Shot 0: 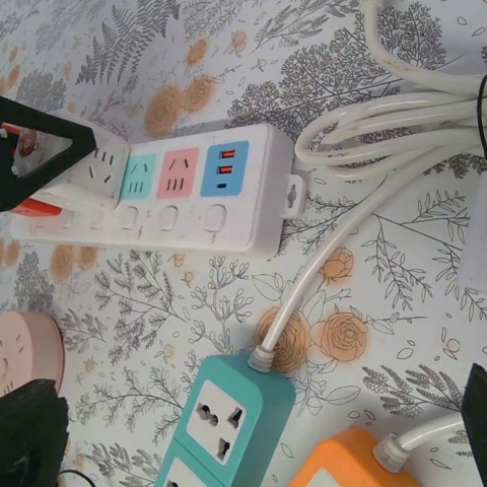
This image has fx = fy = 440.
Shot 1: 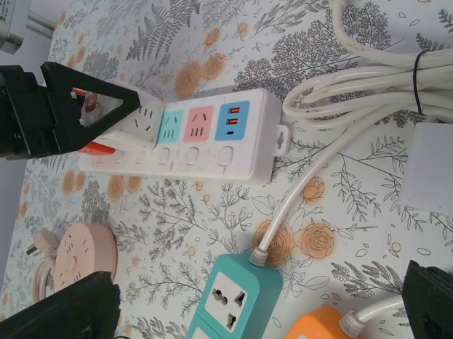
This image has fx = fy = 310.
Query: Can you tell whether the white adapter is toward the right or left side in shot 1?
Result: left
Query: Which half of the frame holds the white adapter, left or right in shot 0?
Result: left
